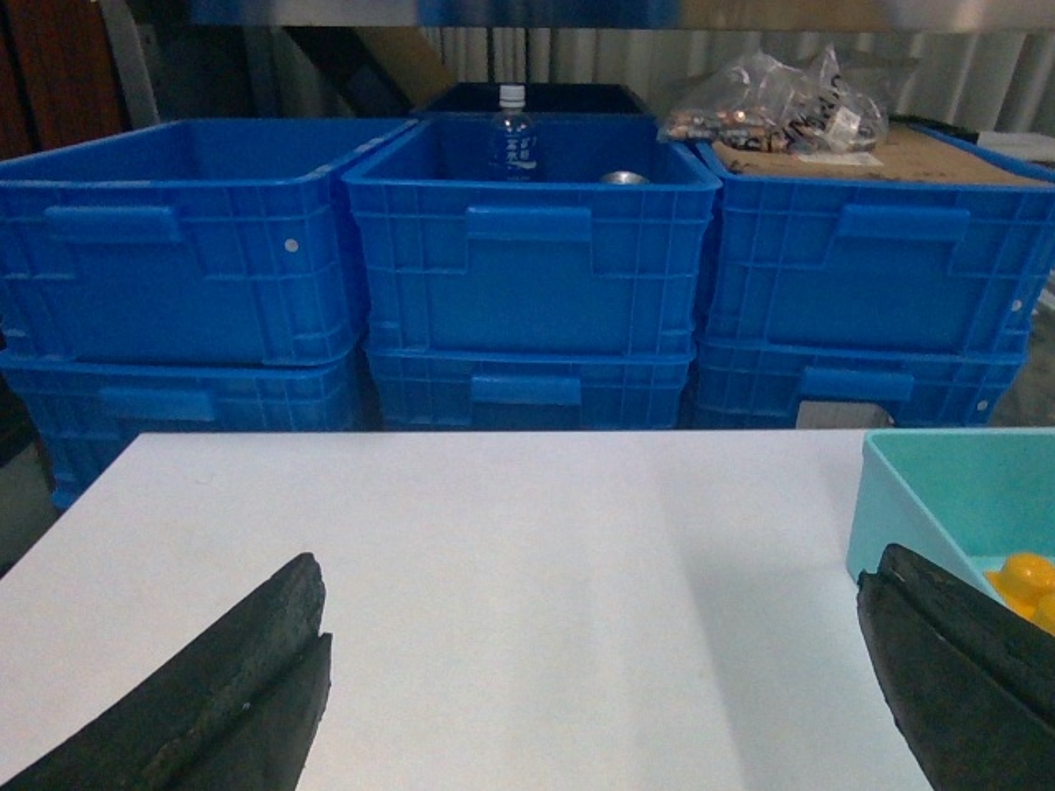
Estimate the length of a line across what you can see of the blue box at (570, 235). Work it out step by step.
Actual size ≈ 28.8 cm
Edge pixels: (364, 232), (702, 238)
Size in pixels = √((702 − 364)² + (238 − 232)²) = 338 px
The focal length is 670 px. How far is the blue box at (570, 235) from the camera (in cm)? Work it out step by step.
Depth = focal length × actual size ÷ size in pixels = 670 × 28.8 ÷ 338 = 57.1 cm
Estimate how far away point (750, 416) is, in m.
0.691
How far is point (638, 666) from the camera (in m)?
0.383
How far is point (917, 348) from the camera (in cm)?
64.3
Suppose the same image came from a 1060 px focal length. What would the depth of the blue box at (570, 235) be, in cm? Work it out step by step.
Depth = focal length × actual size ÷ size in pixels = 1060 × 28.8 ÷ 338 = 90.3 cm
